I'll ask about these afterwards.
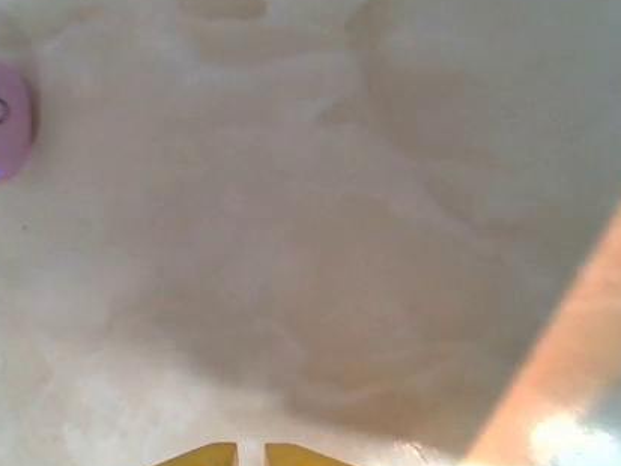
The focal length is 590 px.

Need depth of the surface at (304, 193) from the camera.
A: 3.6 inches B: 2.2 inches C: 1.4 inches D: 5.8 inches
A: 3.6 inches
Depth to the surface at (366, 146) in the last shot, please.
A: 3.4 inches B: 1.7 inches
A: 3.4 inches
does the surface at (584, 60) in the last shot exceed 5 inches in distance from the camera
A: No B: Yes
A: No
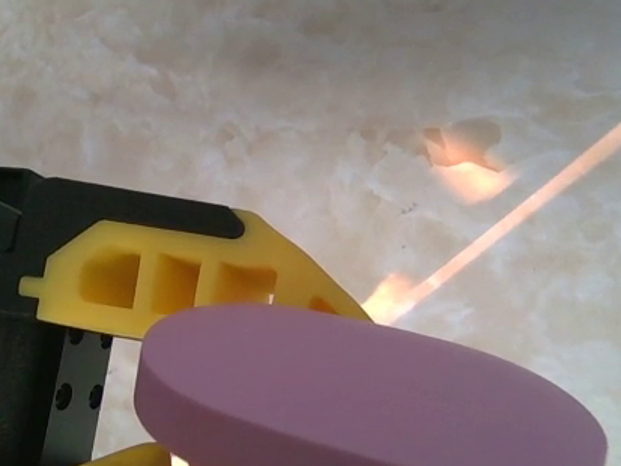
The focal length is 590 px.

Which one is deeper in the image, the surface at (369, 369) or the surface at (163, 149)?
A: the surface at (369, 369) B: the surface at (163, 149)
B: the surface at (163, 149)
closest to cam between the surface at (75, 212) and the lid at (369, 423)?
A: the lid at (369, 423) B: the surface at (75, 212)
A: the lid at (369, 423)
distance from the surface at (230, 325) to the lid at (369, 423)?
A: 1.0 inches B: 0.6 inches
A: 1.0 inches
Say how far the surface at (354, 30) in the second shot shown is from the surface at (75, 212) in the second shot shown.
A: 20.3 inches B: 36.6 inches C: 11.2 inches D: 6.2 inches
C: 11.2 inches
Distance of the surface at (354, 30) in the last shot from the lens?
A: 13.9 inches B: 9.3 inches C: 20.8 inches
A: 13.9 inches
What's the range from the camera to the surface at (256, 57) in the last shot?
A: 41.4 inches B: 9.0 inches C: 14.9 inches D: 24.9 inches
C: 14.9 inches
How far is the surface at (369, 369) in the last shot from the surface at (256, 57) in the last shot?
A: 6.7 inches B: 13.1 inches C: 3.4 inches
B: 13.1 inches
